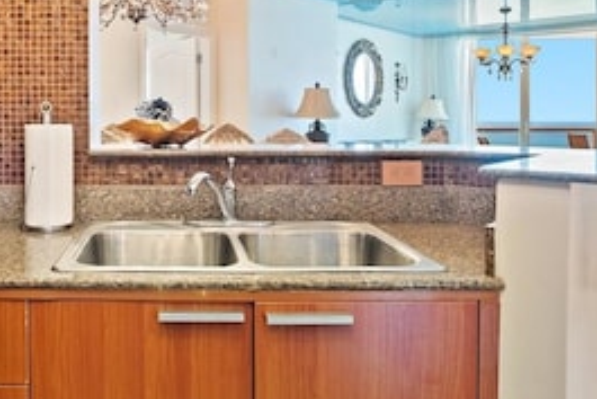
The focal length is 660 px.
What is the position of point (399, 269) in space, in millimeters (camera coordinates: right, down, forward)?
(210, 150, 1555)

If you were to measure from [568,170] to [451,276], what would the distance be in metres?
0.33

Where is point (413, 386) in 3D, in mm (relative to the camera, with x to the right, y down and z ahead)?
(225, 388, 1502)

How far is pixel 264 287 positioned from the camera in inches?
55.4

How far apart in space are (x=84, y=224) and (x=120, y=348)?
71 centimetres

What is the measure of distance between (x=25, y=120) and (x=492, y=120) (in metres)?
8.56

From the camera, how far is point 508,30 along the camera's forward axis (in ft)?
27.5

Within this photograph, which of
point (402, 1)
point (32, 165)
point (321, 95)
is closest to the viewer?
point (32, 165)

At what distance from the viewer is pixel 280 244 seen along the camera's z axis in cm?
201

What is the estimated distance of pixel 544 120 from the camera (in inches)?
372

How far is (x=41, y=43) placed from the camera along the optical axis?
195 centimetres

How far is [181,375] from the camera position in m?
1.40

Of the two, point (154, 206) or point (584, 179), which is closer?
point (584, 179)

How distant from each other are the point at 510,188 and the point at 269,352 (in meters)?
0.63

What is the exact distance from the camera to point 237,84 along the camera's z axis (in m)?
6.59

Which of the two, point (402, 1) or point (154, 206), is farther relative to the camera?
point (402, 1)

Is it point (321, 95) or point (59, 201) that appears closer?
point (59, 201)

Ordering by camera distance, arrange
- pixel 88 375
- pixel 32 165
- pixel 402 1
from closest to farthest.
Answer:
pixel 88 375, pixel 32 165, pixel 402 1

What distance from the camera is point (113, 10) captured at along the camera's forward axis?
4303 mm

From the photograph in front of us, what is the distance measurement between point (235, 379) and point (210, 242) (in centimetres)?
62

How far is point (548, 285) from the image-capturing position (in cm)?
152

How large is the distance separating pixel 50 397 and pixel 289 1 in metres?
6.19

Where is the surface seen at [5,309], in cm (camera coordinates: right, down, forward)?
(-62, 24, 133)
